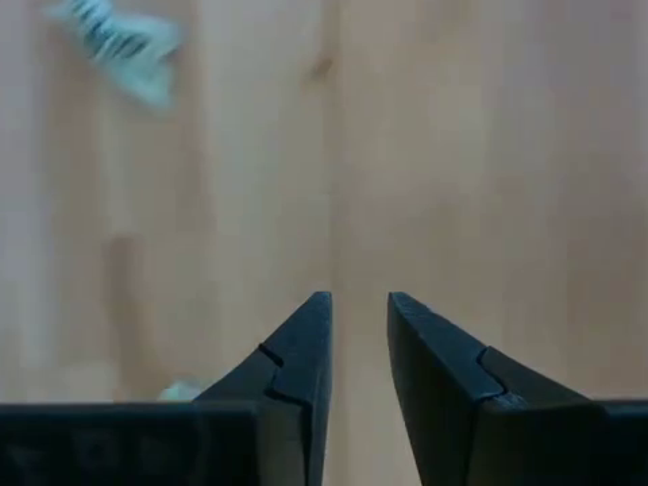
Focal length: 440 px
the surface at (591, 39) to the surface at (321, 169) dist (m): 0.087
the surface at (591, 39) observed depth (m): 0.124
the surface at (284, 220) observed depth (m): 0.146
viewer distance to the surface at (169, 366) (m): 0.156
